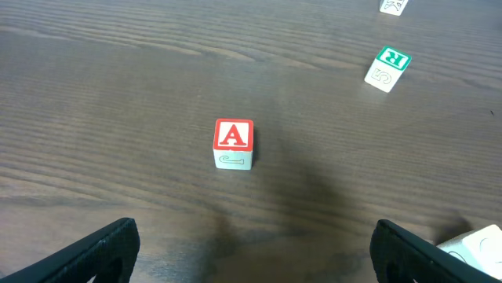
Turn the image a quarter turn anticlockwise: which of the cube located at (474, 247) or the block located at (232, 145) is then nearer the left-hand edge?
1: the block
2: the cube

1

If the cube located at (474, 247) and the block located at (232, 145) are sorted by x with reverse=True, which ends up last, the block located at (232, 145) or the cube located at (474, 247)?
1: the cube
2: the block

2

Would a small pan to the left move the cube located at (474, 247) closer to the edge of the picture?
1: yes
2: no

1

